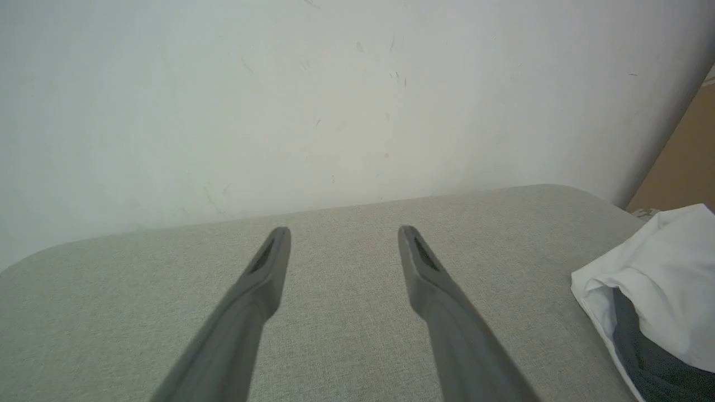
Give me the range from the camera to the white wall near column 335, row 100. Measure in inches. 20.6
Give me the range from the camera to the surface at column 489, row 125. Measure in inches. 25.3
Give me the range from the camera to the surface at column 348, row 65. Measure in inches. 19.5
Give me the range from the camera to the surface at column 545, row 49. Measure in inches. 22.5
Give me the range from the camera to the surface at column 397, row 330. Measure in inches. 10.4
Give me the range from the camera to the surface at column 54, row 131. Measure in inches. 17.1
